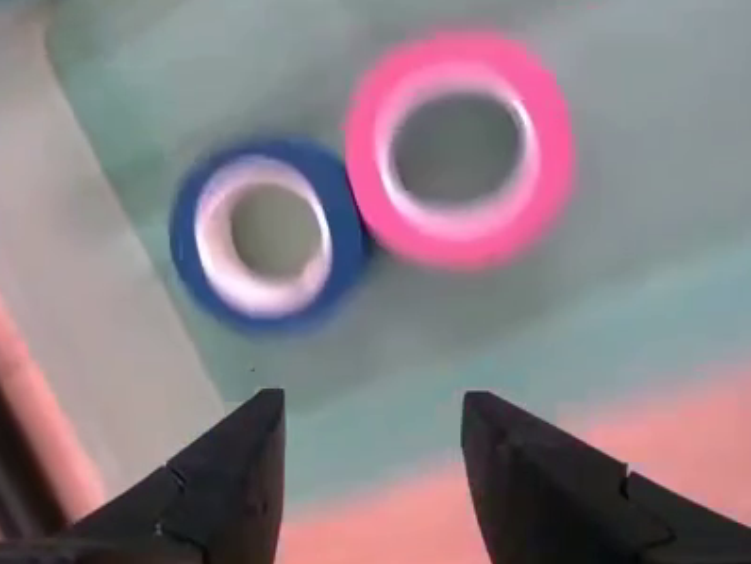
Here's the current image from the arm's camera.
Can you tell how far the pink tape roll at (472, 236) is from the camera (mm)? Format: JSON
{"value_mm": 173}

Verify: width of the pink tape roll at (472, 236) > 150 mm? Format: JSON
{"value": false}

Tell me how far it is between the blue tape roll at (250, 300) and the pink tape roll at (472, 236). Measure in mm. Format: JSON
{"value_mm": 71}

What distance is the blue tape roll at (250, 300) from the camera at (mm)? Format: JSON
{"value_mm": 194}

